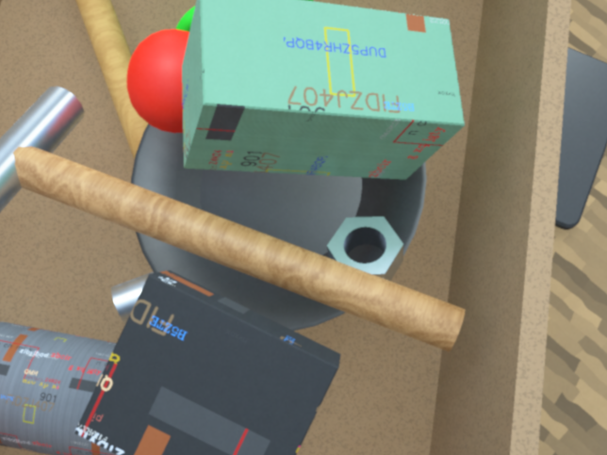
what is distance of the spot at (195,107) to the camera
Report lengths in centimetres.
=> 33.5cm
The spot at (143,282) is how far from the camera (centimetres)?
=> 45.2cm
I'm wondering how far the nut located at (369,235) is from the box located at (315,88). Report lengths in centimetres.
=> 11.4cm
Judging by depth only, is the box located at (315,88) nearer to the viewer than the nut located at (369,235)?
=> yes
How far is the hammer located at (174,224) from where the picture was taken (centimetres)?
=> 37.7cm
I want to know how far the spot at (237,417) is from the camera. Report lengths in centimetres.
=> 30.8cm
